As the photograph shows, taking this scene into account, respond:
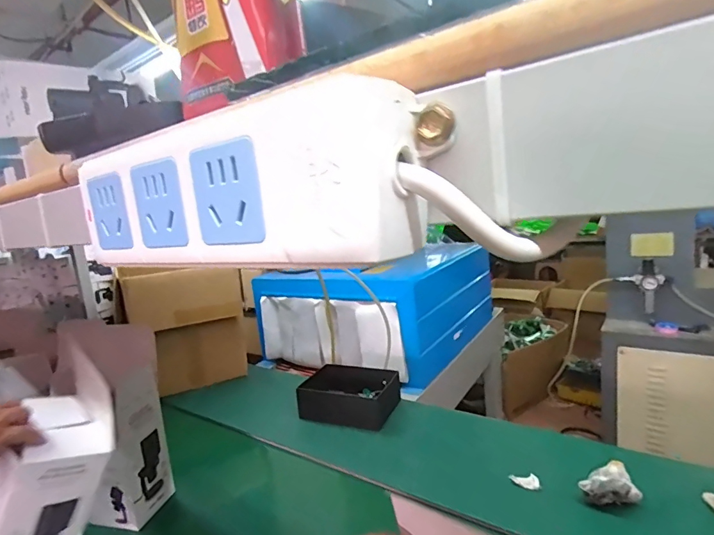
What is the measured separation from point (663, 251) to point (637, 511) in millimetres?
1226

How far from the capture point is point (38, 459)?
1.736 feet

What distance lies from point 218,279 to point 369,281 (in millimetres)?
533

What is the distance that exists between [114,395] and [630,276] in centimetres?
174.9

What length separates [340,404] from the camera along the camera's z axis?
1103mm

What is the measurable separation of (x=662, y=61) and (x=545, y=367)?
270.3 cm

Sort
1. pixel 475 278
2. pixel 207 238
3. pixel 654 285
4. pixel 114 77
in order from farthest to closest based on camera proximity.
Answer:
pixel 475 278, pixel 654 285, pixel 114 77, pixel 207 238

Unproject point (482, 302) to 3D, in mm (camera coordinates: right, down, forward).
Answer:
(596, 170, 2097)

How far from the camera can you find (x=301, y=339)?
177.6 centimetres

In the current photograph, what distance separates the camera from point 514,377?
2551 millimetres

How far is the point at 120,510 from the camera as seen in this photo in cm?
77.9

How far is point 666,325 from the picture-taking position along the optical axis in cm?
165.1

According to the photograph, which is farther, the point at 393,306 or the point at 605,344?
the point at 605,344

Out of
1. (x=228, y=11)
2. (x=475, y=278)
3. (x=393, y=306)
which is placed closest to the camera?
(x=228, y=11)

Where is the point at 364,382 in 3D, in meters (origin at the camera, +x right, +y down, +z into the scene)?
(0.019, 0.343, 1.269)

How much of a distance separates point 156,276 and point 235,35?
126.9 cm

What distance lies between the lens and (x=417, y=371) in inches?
59.43

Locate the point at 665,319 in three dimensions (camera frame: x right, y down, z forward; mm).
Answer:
(1149, 197, 1684)

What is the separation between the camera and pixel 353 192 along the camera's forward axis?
113 mm

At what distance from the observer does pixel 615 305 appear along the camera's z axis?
5.845ft

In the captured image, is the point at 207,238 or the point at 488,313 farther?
the point at 488,313

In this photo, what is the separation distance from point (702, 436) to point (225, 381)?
5.523 feet

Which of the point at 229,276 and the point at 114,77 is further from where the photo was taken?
the point at 229,276
